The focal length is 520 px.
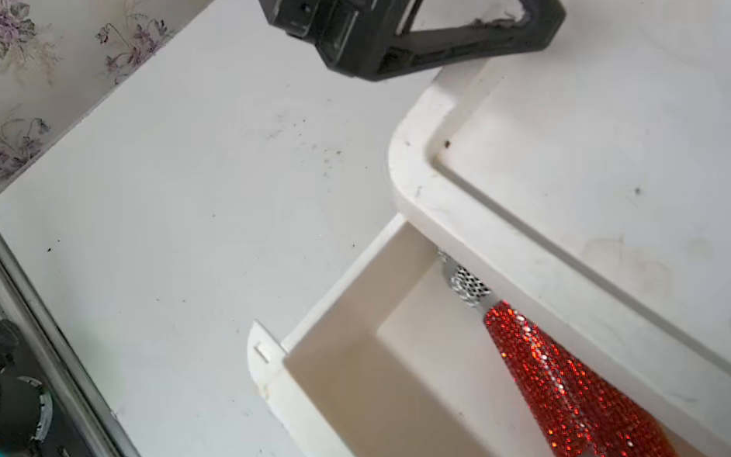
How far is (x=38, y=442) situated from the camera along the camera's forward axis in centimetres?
42.2

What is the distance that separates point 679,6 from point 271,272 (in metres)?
0.349

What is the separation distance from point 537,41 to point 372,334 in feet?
0.476

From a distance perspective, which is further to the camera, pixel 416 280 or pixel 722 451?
pixel 416 280

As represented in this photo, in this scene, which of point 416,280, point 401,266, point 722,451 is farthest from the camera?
point 416,280

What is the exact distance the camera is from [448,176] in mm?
216

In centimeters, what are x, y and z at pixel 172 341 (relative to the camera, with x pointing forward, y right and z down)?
(45.9, -17.5, 9.4)

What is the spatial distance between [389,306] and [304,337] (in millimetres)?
63

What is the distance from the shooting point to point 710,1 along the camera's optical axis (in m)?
0.236

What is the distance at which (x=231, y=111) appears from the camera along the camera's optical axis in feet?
1.853

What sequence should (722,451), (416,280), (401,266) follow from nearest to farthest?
1. (722,451)
2. (401,266)
3. (416,280)

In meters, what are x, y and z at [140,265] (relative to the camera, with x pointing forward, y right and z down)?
(0.495, -0.224, 0.034)

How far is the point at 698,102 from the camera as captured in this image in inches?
8.55

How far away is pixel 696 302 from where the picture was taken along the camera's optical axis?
0.612 ft

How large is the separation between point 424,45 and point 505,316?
11.0 centimetres

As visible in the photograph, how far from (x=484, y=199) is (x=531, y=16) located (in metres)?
0.068

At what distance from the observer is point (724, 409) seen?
0.166 meters

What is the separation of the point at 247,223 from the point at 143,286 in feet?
0.378

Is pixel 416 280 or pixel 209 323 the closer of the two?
pixel 416 280

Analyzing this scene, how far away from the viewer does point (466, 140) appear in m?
0.224

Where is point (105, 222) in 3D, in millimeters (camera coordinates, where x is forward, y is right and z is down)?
(522, -276, -6)

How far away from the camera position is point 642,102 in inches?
8.65

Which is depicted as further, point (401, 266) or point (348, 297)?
point (401, 266)
